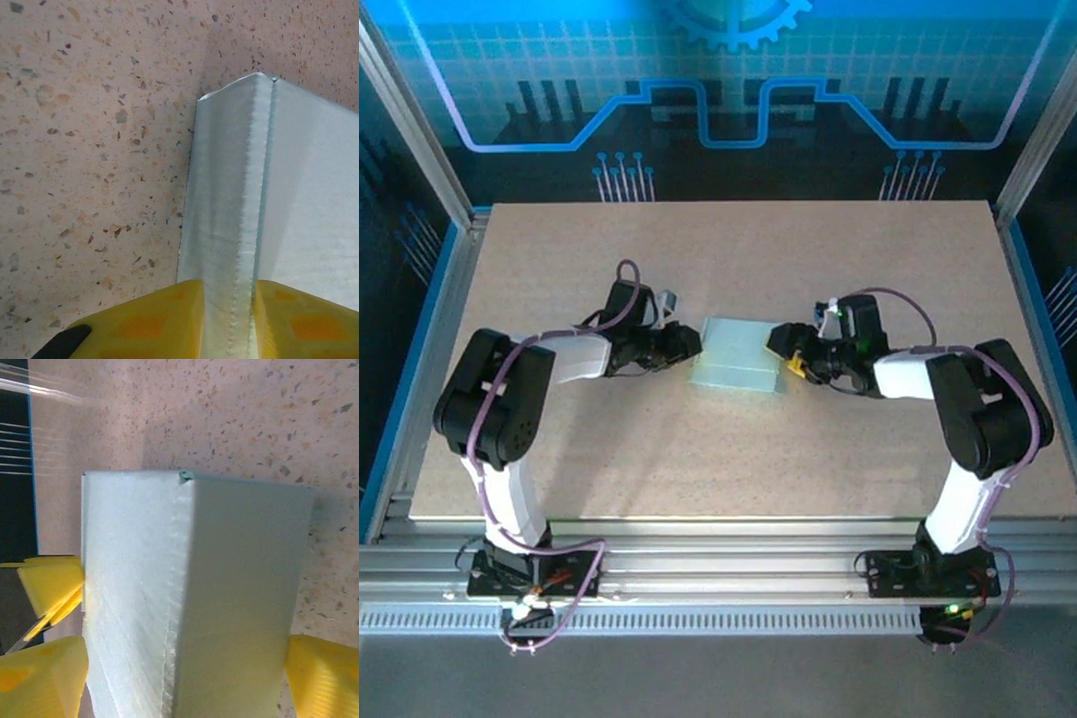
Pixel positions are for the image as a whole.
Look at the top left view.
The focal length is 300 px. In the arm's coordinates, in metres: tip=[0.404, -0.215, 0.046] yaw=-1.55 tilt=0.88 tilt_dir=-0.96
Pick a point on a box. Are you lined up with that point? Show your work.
Box: at (348, 215)
Where the gripper would land if lowered vertically: (228, 294)
Gap right in the picture ≈ 0.059 m
Gap up in the picture ≈ 0.021 m
Picture right, in the arm's axes = (cos(yaw), sin(yaw)) = (cos(-1.55), sin(-1.55)) = (0.021, -1.000)
Picture up, in the arm's axes = (-sin(yaw), cos(yaw)) = (1.000, 0.021)
Move = gap right · picture right + gap up · picture up = 0.059 · (0.021, -1.000) + 0.021 · (1.000, 0.021) = (0.022, -0.059) m
New position = tip + move = (0.404, -0.215) + (0.022, -0.059) = (0.426, -0.274) m
Distance to move = √(0.022² + (-0.059)²) = 0.063 m
Lined up (within 0.02 m)? 0.063 ≥ 0.02, so no
